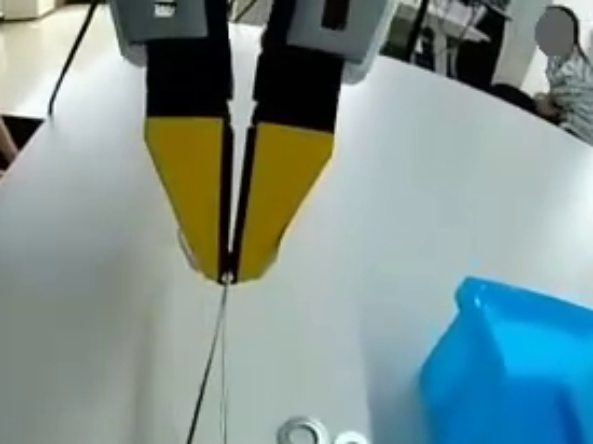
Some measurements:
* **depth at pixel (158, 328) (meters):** 0.181
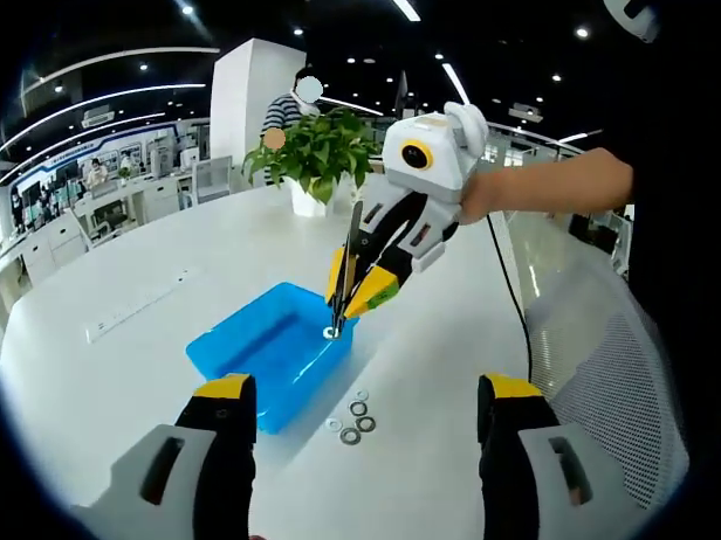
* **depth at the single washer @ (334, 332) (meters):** 0.203
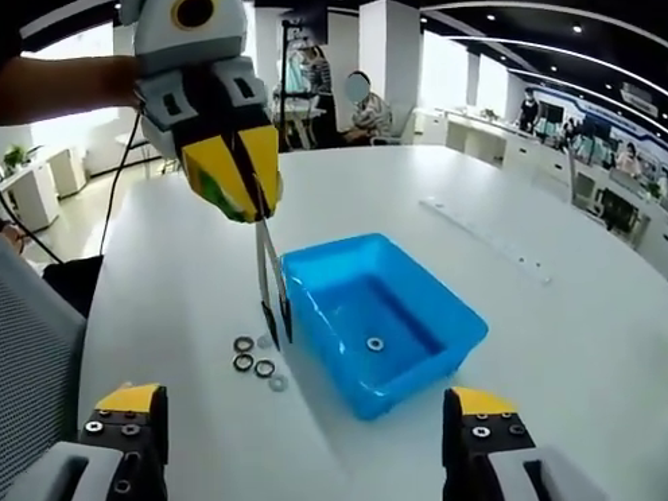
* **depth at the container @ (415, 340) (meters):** 0.253
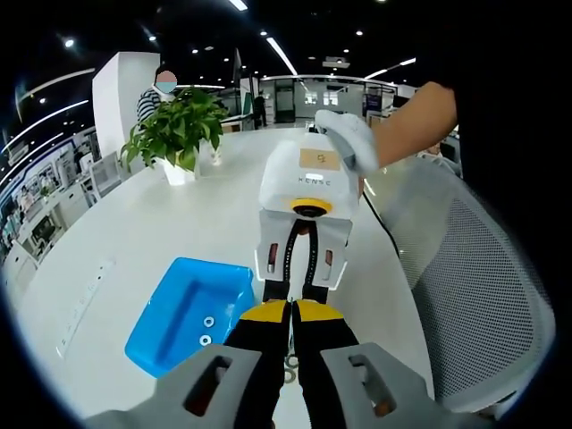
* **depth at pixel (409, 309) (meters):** 0.200
